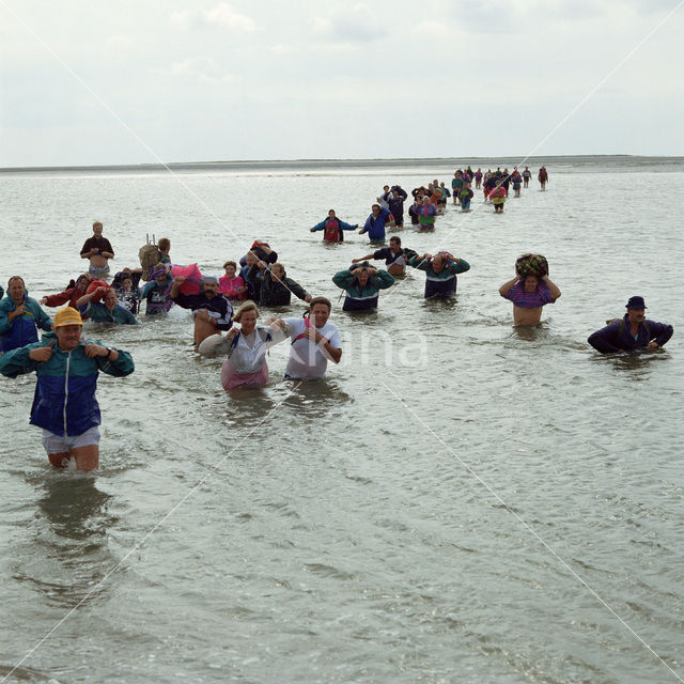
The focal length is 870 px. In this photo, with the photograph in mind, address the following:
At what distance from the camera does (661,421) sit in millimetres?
9336

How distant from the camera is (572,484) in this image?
298 inches

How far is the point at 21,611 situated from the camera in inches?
218

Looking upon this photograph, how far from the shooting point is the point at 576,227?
32.6 metres

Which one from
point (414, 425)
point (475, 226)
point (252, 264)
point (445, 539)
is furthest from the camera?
point (475, 226)

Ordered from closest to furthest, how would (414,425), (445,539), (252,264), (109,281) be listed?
(445,539) → (414,425) → (252,264) → (109,281)

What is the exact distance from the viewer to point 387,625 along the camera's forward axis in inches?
211

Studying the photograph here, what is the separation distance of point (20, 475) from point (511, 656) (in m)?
4.85

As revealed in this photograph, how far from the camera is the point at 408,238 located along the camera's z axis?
29.9 meters

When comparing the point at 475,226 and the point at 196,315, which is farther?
the point at 475,226

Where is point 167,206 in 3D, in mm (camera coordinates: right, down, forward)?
(-11137, -8617, 55594)

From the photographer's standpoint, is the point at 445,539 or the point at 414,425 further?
the point at 414,425

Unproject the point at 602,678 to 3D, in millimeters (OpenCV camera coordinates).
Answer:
(1443, 1864, 4836)

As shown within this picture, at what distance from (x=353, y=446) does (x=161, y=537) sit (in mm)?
2631

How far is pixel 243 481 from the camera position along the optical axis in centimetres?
780

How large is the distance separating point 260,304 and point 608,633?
12.2m

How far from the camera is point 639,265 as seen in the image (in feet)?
71.6

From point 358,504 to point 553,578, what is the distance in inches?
73.6

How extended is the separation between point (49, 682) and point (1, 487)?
10.2ft

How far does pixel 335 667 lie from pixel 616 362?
8.01 m

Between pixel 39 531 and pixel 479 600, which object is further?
pixel 39 531

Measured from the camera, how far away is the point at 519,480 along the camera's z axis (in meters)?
7.71

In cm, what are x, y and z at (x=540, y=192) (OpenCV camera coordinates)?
(1357, -1021, 5972)
